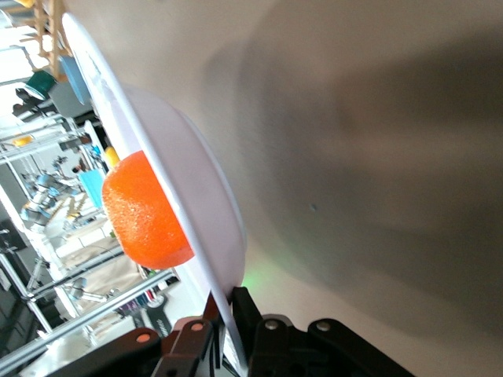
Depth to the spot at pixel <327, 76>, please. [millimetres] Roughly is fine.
The spot at pixel <327, 76> sits about 170mm away.
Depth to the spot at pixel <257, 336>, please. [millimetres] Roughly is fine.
The spot at pixel <257, 336> sits about 108mm away.
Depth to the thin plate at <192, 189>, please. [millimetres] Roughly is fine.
The thin plate at <192, 189> sits about 119mm away.
